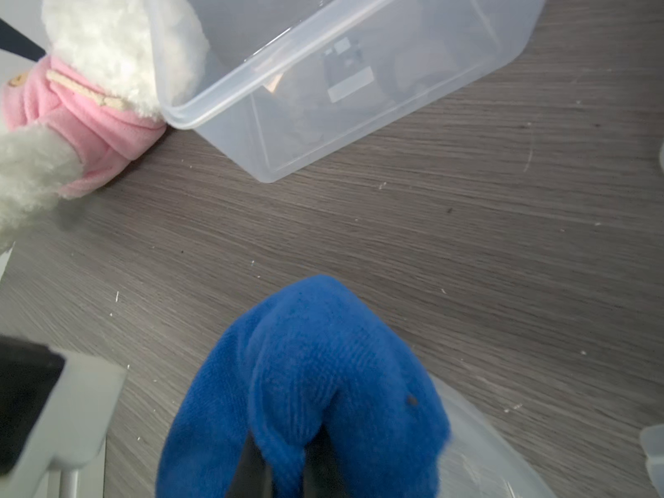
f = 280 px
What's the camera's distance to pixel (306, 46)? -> around 12.1 cm
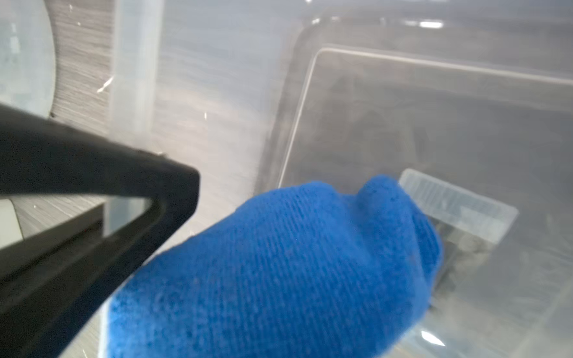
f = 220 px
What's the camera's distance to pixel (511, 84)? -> around 8.2 cm
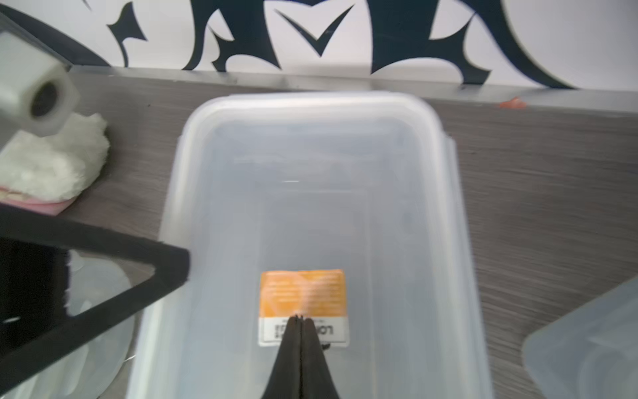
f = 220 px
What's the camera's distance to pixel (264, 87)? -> around 31.5 cm
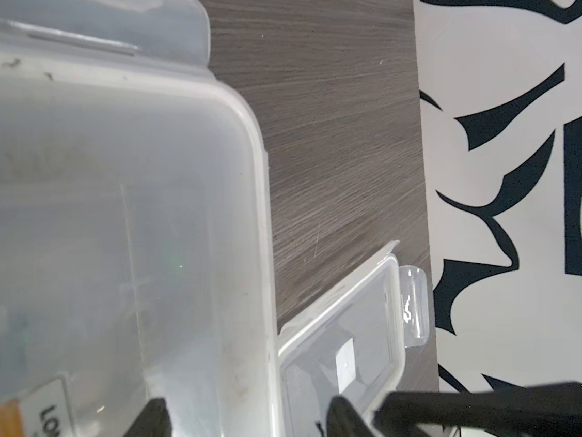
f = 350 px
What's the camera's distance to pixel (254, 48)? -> around 22.9 cm
